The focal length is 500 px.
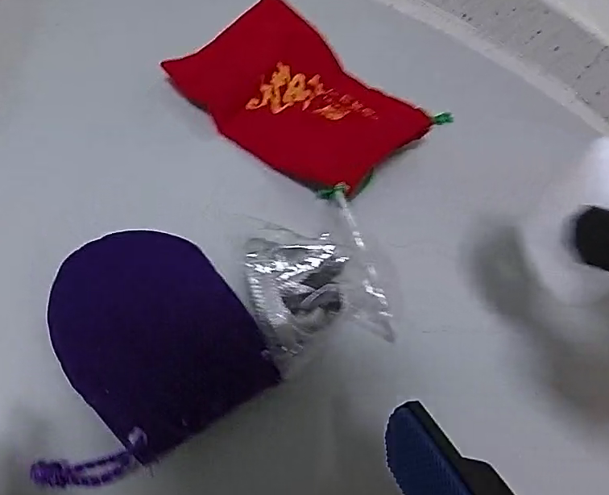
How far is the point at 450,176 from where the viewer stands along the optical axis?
0.843 feet

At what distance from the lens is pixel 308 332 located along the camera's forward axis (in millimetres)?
161

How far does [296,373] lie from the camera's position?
170 mm

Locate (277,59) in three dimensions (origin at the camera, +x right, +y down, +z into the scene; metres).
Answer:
(-0.010, -0.094, 0.237)

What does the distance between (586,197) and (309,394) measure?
11.5 cm

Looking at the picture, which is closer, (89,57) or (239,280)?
(239,280)

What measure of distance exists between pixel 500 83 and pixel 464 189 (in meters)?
0.14

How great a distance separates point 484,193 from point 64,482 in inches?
9.45

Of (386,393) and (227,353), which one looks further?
(386,393)

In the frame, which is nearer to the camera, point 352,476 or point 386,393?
point 352,476

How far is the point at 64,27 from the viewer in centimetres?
22.8

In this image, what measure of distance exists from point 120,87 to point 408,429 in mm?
194

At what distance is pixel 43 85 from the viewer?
20.1 cm

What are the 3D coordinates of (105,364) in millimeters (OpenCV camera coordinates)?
(-61, 37, 142)

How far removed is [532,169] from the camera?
0.29m

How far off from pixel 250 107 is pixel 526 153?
0.620 ft

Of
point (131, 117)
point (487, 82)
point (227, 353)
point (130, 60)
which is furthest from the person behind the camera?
point (487, 82)

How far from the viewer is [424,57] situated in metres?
0.32

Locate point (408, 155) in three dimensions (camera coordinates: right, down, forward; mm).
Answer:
(55, -47, 252)

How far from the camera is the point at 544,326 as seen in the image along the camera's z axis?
22.8cm

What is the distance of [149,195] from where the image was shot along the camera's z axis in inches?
7.39

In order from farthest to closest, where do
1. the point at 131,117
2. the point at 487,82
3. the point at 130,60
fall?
the point at 487,82 → the point at 130,60 → the point at 131,117

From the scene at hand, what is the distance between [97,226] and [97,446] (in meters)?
0.08
